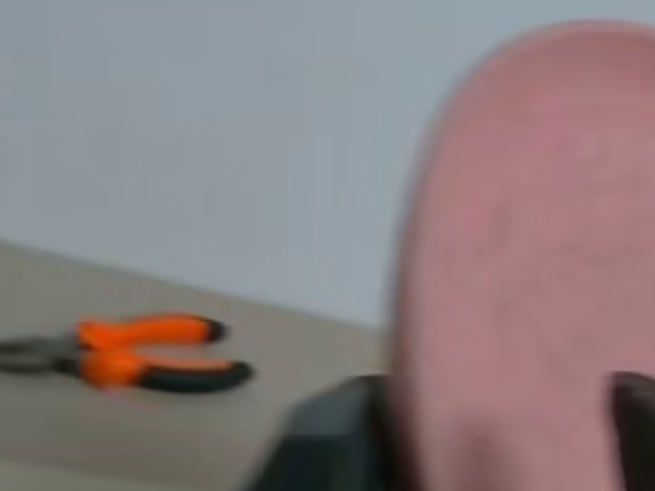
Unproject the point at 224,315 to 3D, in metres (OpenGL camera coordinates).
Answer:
(-0.063, -0.044, -0.578)

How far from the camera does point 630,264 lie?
168 millimetres

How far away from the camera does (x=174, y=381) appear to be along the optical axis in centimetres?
49.0

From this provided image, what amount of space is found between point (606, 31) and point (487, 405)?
0.286 ft

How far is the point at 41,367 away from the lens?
1.527ft

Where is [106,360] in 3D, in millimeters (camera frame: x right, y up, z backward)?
(-111, -59, -478)

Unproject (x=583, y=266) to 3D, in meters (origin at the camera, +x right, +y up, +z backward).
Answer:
(0.044, -0.004, -0.159)

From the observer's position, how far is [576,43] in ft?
0.57

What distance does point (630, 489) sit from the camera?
90 mm

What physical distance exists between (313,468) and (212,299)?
0.52 meters

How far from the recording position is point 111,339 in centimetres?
49.1

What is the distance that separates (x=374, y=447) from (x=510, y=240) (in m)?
0.07

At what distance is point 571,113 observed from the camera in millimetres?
170

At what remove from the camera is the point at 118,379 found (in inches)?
18.90

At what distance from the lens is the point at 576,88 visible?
171mm
